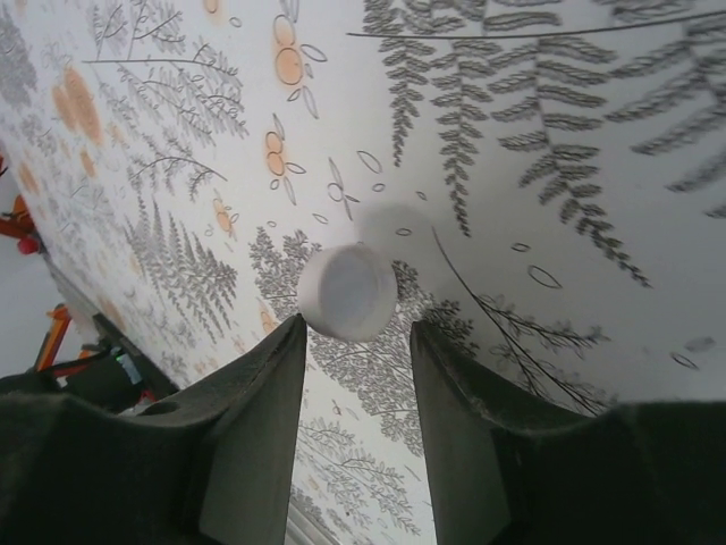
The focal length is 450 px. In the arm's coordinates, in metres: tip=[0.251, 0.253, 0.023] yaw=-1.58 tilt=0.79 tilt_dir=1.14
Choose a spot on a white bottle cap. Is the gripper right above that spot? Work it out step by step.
White bottle cap: at (349, 291)
Going straight down, the gripper lands at: (360, 328)
Gap right in the image ≈ -0.001 m
Gap up in the image ≈ 0.016 m
Image right, in the arm's axes = (cos(yaw), sin(yaw)) = (cos(-1.58), sin(-1.58)) = (-0.009, -1.000)
Image up, in the arm's axes = (-sin(yaw), cos(yaw)) = (1.000, -0.009)
Move = gap right × image right + gap up × image up = -0.001 × (-0.009, -1.000) + 0.016 × (1.000, -0.009) = (0.016, 0.001) m
Target = tip + move = (0.251, 0.253) + (0.016, 0.001) = (0.267, 0.254) m
Length of the move = √(0.016² + 0.001²) = 0.016 m
Lined up (within 0.02 m)? 0.016 < 0.02, so yes
